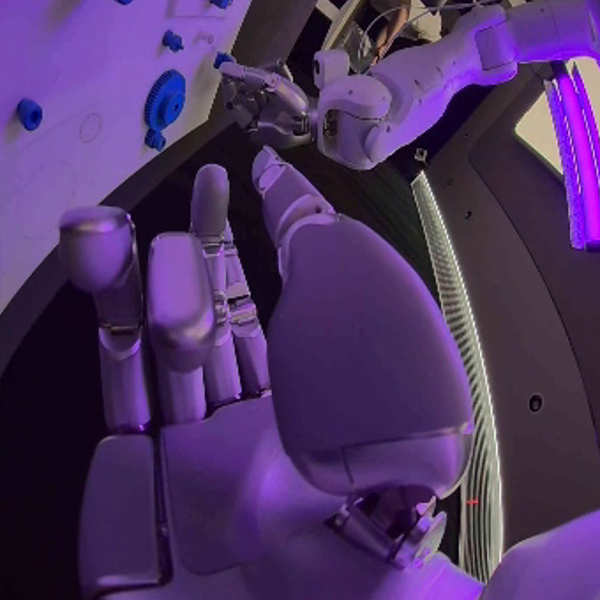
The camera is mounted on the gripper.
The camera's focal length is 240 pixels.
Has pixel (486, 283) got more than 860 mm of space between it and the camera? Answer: yes
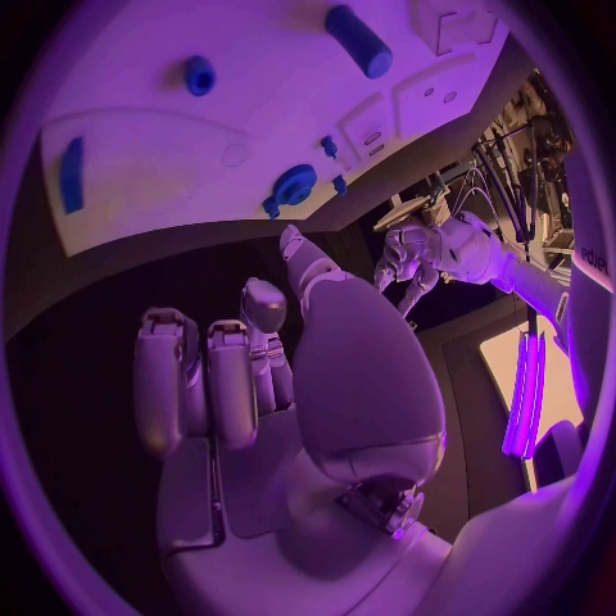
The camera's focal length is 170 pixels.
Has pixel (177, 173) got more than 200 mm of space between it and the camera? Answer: no
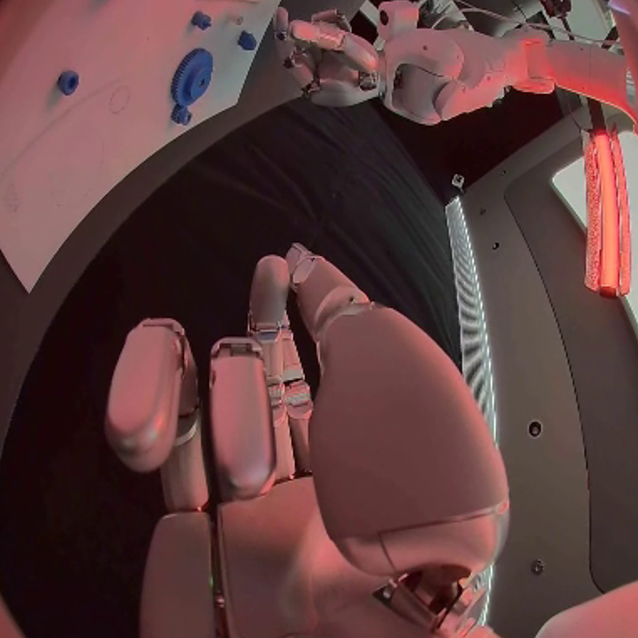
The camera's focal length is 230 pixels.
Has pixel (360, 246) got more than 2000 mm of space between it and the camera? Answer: no
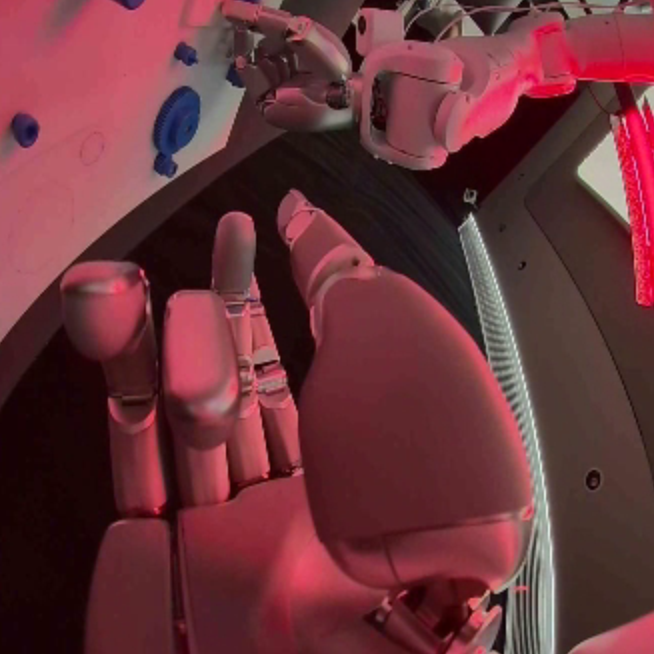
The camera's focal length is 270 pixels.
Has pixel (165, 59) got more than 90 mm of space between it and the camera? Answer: yes
